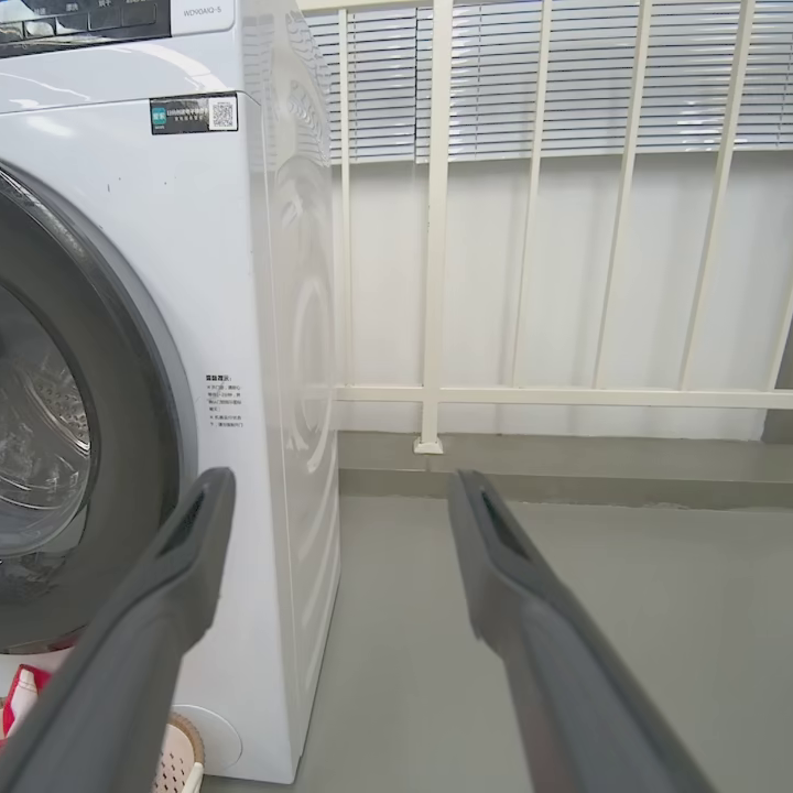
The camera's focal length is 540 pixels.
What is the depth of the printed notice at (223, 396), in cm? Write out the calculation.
True span ≈ 5.0 cm
Endpoints: (223, 375), (225, 428)
Span in the image = √((225 - 223)² + (428 - 375)²) = 53 px
Depth = focal length × true span / span in the image = 540 × 5.0 / 53 = 50.9 cm
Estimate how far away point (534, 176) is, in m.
1.303
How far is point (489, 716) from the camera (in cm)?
78.5
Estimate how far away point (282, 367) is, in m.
0.570
